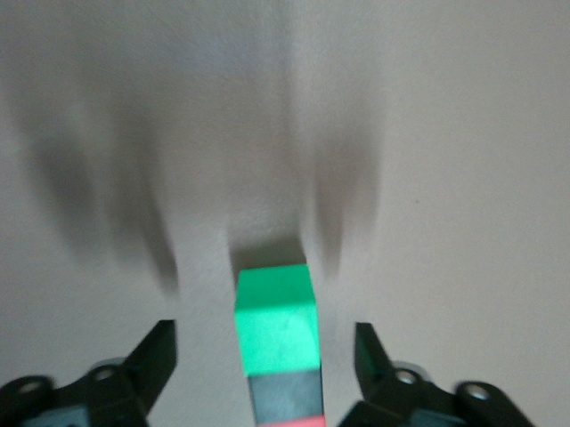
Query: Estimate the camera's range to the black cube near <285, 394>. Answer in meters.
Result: 0.148 m.
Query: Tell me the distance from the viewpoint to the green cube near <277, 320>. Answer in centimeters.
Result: 13.6 cm.
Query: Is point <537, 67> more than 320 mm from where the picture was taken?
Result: No.
